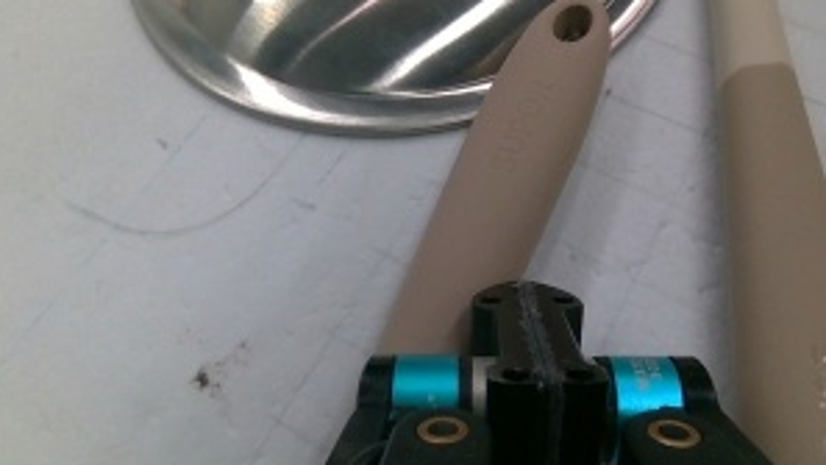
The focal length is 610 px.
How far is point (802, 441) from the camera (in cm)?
9.6
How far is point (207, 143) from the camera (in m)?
0.14
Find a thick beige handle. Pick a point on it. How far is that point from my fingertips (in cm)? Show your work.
Where the fingertips would meet: pixel (513, 345), depth ≈ 11.4 cm
Thick beige handle: pixel (529, 129), depth ≈ 10.8 cm
Forward = object depth − fingertip depth = 10.8 − 11.4 = -0.6 cm
Right of the fingertips ≈ 0.2 cm
Down from the fingertips ≈ -3.9 cm
Straight-line distance = √(forward² + right² + down²) = √((-0.6)² + 0.2² + (-3.9)²) = 4.0 cm
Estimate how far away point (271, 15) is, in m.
0.14
